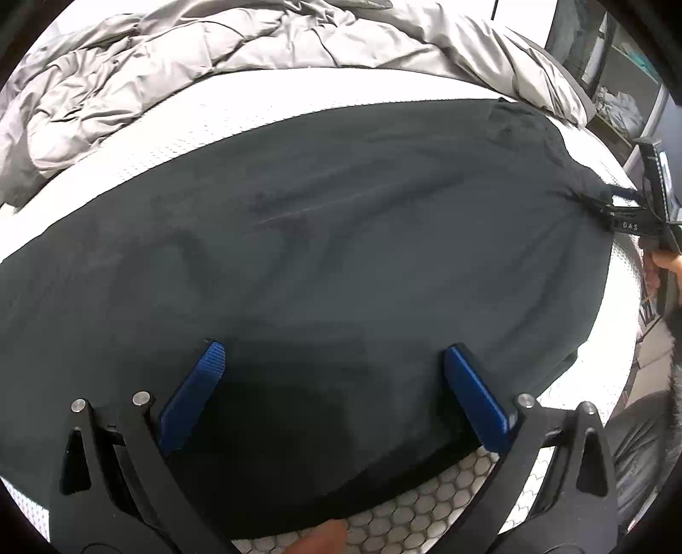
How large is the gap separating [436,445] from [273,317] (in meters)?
0.101

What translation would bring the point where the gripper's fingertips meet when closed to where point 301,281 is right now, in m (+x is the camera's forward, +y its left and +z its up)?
(0.005, 0.016, 0.030)

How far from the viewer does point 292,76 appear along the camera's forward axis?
1.278 feet

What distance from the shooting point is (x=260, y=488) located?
0.272 feet

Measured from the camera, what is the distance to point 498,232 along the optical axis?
0.163 meters

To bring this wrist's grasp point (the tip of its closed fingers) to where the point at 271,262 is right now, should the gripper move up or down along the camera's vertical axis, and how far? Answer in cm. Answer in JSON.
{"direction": "up", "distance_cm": 3.9}

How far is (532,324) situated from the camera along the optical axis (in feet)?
0.414

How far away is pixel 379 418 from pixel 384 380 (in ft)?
0.060

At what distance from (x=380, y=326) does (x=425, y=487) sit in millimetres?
87

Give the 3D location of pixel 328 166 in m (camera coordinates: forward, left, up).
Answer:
(0.184, 0.004, 0.077)

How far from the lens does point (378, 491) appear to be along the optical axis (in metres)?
0.084

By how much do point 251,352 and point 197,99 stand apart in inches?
16.91

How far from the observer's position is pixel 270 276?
13.6 centimetres

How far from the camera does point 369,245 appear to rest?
0.150 meters

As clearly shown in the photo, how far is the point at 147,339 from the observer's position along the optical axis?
0.369ft

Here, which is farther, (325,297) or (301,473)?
(325,297)

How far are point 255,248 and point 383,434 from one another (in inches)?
4.59

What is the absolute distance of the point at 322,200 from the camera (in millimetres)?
165

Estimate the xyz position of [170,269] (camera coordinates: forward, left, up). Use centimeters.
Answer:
(13.6, 9.8, 0.1)

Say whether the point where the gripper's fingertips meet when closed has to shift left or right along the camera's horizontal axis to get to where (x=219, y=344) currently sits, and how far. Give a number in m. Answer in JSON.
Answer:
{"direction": "left", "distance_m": 0.052}

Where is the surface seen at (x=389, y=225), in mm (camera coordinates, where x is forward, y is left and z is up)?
(158, -34, 28)

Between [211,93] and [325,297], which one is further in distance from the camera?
[211,93]

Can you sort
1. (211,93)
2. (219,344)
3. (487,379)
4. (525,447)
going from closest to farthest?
1. (525,447)
2. (487,379)
3. (219,344)
4. (211,93)

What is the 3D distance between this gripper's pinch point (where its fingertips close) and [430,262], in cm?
7.0

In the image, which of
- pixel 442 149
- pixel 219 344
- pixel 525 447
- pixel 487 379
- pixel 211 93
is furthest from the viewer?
pixel 211 93

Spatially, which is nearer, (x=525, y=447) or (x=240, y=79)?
(x=525, y=447)

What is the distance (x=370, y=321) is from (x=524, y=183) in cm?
21.5
